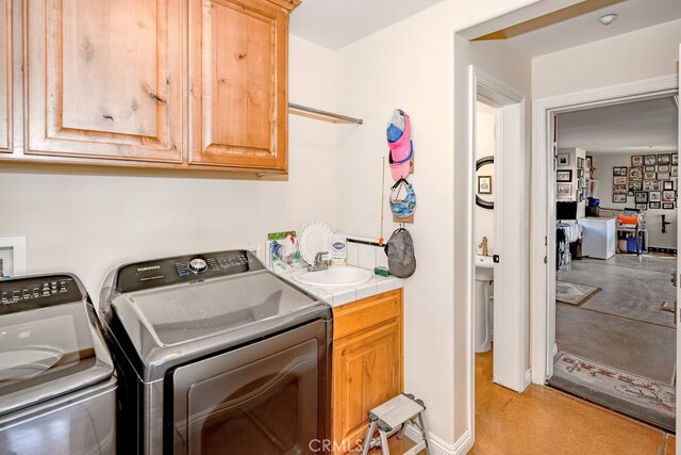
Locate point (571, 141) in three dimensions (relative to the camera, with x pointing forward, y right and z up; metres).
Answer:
(6.52, 4.32, 1.61)

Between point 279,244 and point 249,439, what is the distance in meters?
1.14

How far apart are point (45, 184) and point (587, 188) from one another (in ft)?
34.0

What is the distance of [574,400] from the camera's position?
2377 millimetres

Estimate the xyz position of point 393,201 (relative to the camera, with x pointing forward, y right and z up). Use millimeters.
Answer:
(1978, 298, 145)

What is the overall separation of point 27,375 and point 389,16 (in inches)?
83.1

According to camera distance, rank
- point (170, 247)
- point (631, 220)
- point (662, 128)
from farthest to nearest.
point (631, 220)
point (662, 128)
point (170, 247)

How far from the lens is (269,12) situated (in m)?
1.63

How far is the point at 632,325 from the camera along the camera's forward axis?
3.66 metres

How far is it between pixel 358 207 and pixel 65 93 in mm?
1554

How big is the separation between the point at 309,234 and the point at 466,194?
97 cm

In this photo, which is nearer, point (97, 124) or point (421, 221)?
point (97, 124)

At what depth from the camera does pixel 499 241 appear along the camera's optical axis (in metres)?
2.48

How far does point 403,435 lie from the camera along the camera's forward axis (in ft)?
6.66

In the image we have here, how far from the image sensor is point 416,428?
6.49ft

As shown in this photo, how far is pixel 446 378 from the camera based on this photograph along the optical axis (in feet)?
6.06

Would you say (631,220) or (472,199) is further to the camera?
(631,220)

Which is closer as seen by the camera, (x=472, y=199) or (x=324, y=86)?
(x=472, y=199)

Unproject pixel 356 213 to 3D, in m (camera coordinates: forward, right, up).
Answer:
(2.29, 0.11, 0.09)

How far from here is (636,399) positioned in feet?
7.77

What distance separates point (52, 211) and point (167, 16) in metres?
0.89

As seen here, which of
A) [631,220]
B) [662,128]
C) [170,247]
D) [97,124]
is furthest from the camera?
[631,220]

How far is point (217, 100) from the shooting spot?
1.47 m
